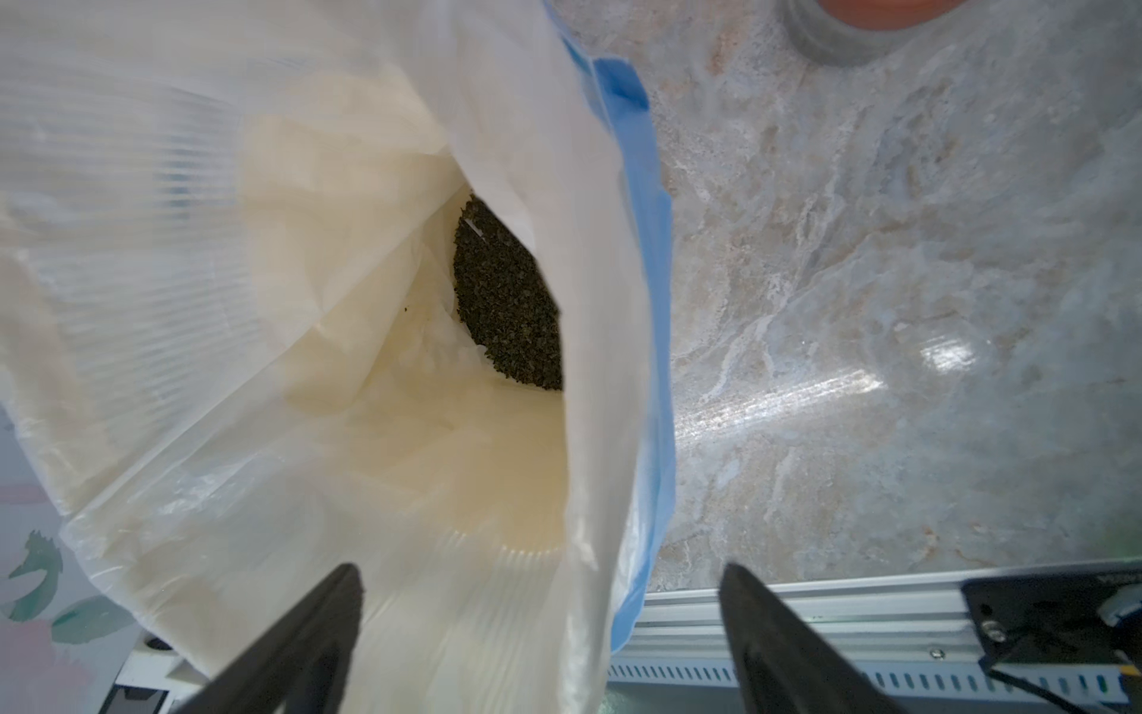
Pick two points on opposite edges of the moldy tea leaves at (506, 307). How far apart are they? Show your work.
Real size: about 17.1 cm
Edge pixels: (461, 216), (546, 389)
Apparent size = sqrt((546 - 461)^2 + (389 - 216)^2) = 193 px
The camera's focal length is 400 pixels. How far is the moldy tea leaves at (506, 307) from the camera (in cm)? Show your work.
Distance = focal length * real size / apparent size = 400 * 17.1 / 193 = 35.4 cm
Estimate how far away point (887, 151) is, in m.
0.261
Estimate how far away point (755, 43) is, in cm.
26.8
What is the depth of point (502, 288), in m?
0.370
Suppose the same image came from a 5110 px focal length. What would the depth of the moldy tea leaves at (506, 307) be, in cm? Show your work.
Distance = focal length * real size / apparent size = 5110 * 17.1 / 193 = 452.8 cm
